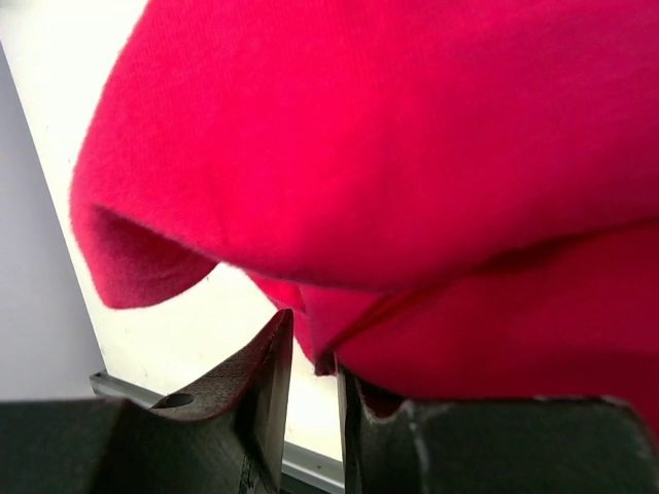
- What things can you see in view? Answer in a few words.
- Red cloth, dark gripper fingers, pale surface, metallic strip
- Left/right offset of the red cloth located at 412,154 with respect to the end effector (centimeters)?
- right 2.1 cm
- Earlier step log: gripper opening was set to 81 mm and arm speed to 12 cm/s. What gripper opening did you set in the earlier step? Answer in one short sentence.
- The gripper opening was set to 81 mm.
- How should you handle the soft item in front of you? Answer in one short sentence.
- Pinch a fold gently but firmly and move slowly so it doesn't slip or snag.
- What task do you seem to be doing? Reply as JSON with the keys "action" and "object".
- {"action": "grasping or manipulating", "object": "red cloth"}
